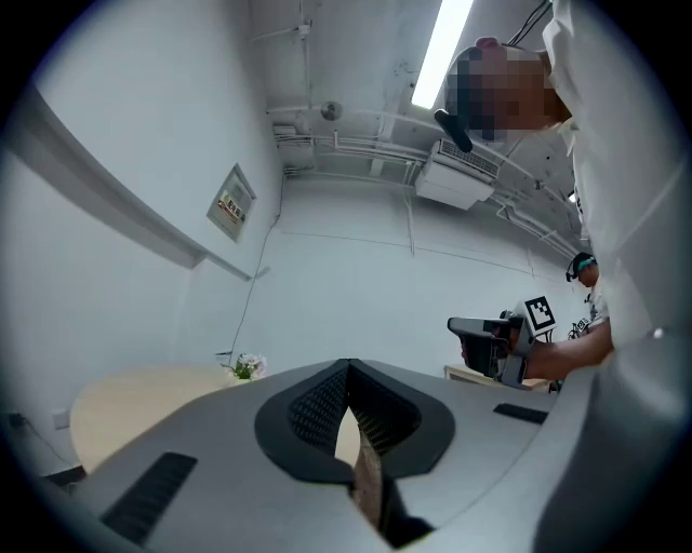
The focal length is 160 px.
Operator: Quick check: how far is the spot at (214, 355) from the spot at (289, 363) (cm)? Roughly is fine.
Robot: Roughly 74 centimetres in a straight line.
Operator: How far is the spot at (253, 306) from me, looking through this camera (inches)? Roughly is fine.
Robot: The spot at (253, 306) sits about 68 inches away.
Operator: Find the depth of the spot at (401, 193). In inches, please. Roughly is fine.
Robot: Somewhere near 90 inches.
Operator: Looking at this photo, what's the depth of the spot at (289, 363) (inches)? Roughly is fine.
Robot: Close to 62 inches.
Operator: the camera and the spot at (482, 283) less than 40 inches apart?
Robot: No.
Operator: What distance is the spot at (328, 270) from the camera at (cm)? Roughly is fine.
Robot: Estimated at 189 centimetres.
